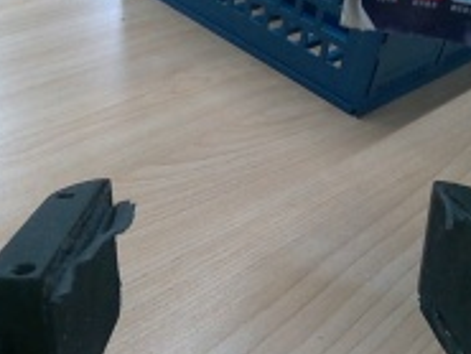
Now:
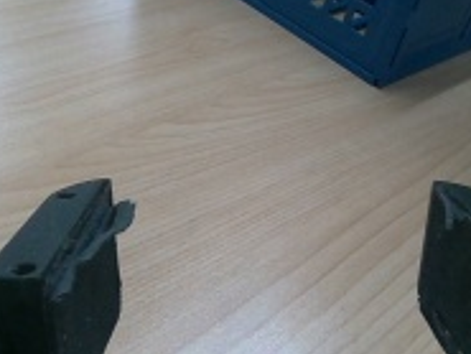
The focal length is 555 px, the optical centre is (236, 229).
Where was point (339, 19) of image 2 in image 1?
[315, 52]
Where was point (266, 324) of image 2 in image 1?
out of view
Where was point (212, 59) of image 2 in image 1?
[195, 99]
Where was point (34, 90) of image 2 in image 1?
[24, 140]
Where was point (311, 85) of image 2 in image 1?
[291, 118]
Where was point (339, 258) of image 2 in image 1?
[318, 288]
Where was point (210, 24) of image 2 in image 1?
[192, 64]
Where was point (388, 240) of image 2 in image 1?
[366, 268]
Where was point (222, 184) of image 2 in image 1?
[205, 222]
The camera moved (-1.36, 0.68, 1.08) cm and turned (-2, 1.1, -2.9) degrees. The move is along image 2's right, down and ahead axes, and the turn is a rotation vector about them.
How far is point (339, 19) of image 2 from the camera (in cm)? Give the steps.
In image 1: (315, 52)
Lens distortion: small
With the camera's turn undone = (315, 52) rotated by (2, -1.1, 2.9) degrees = (314, 35)
Parallax in x = 314 - 339 = -25 px
Pixels from centre = 314 - 236 = 78 px
Depth = (focal length × move right - pixels from centre × move ahead) / parallax = (555 × (-1.36) - 78 × 1.08) / (-25) = (-754.8 - 84.24) / (-25) = -839.04 / (-25) = 33.6 cm
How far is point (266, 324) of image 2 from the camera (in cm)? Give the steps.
In image 1: out of view, so can't triangulate
Estimated depth ≈ 20.6 cm
